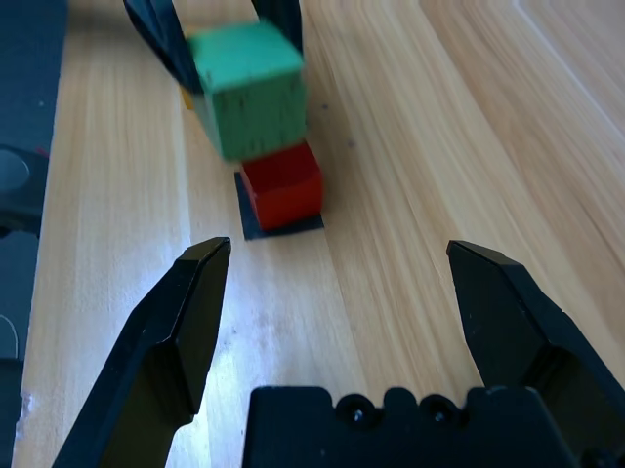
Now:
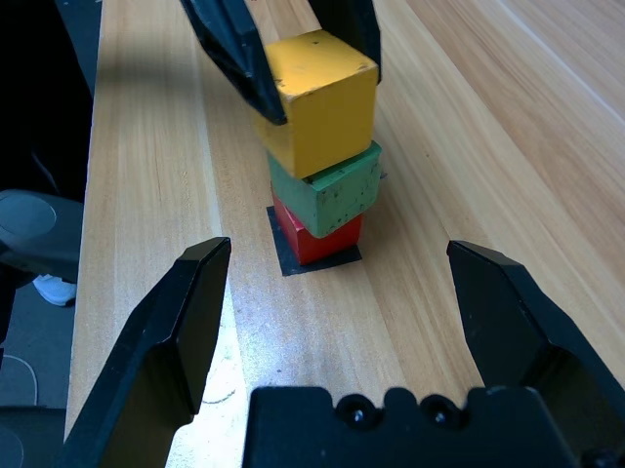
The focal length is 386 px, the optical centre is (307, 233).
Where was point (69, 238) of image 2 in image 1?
[42, 195]
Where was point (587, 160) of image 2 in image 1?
[555, 140]
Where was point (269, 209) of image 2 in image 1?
[236, 174]
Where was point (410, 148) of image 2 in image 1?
[383, 119]
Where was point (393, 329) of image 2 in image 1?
[347, 296]
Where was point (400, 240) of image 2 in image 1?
[364, 210]
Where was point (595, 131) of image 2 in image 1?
[567, 111]
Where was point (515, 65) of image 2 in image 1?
[497, 40]
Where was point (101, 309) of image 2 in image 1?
[62, 265]
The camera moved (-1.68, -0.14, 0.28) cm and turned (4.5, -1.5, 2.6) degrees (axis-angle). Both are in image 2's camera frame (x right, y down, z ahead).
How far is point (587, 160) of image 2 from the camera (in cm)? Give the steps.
Match in image 1: (555, 140)
Lens distortion: small
Without the rotation = (555, 140) rotated by (-4.5, 1.5, -2.6) degrees = (561, 159)
Disparity in x = 561 − 587 = -26 px
Pixels from centre = 561 − 307 = 254 px
Depth = (focal length × move right − pixels from centre × move ahead) ÷ disparity = (386 × (-1.68) − 254 × 0.28) ÷ (-26) = (-648.48 − 71.12) ÷ (-26) = -719.6 ÷ (-26) = 27.7 cm
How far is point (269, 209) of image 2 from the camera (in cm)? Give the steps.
Match in image 1: (236, 174)
Lens distortion: small
Without the rotation = (236, 174) rotated by (-4.5, 1.5, -2.6) degrees = (245, 208)
Disparity in x = 245 − 269 = -24 px
Pixels from centre = 245 − 307 = -62 px
Depth = (focal length × move right − pixels from centre × move ahead) ÷ disparity = (386 × (-1.68) − (-62) × 0.28) ÷ (-24) = (-648.48 − (-17.36)) ÷ (-24) = -631.12 ÷ (-24) = 26.3 cm
